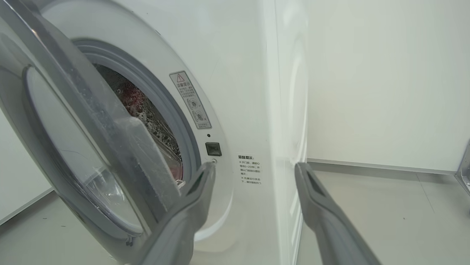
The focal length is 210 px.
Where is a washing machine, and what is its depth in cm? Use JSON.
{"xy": [195, 63], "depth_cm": 22.1}
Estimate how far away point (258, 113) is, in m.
0.225
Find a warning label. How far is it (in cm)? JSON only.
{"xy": [180, 78], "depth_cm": 23.8}
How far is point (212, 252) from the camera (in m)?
0.406
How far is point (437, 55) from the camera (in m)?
0.557
